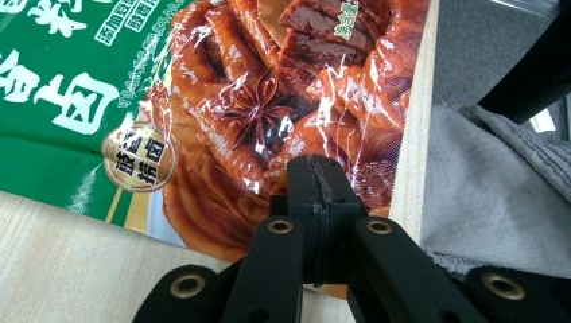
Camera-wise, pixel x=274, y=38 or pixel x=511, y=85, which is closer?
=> pixel x=274, y=38
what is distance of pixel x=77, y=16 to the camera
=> approx. 112 mm
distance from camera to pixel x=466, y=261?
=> approx. 186 mm
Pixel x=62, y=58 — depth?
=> approx. 107 mm
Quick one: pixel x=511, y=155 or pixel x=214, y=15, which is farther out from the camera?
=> pixel x=511, y=155
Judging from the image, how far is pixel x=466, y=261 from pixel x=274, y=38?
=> approx. 179 mm
